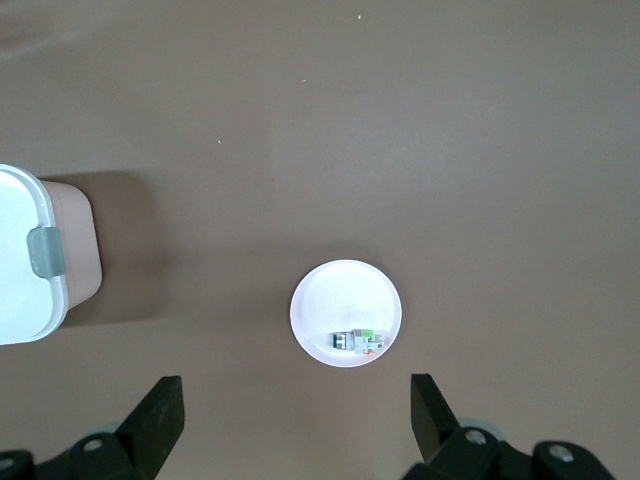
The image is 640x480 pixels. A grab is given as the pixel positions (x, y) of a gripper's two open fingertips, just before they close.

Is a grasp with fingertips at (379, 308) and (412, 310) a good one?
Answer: Yes

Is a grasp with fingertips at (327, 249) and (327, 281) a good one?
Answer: Yes

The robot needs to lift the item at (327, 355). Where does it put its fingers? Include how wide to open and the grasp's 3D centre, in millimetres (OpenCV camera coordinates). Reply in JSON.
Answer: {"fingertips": [[285, 318], [307, 316]], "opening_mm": 37, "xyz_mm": [-43, 128, 655]}

